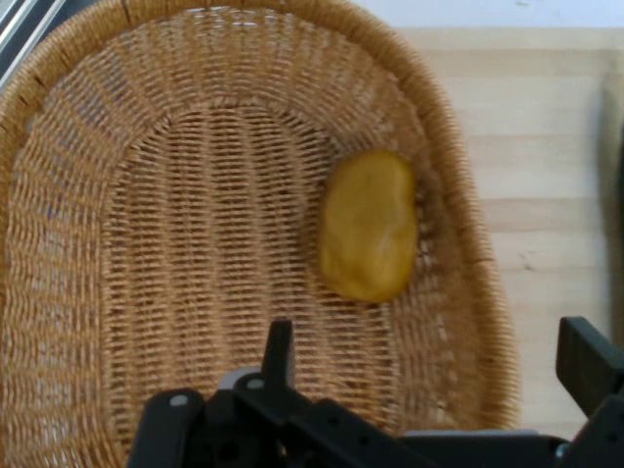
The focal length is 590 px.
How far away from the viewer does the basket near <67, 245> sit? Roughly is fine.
I'd say 36 cm.
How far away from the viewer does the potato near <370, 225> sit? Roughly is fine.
I'd say 32 cm.
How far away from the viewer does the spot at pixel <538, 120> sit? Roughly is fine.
I'd say 42 cm.
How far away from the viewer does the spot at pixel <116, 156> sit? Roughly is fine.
I'd say 39 cm.
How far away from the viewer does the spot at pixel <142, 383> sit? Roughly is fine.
I'd say 34 cm.
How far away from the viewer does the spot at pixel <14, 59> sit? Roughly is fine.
I'd say 40 cm.
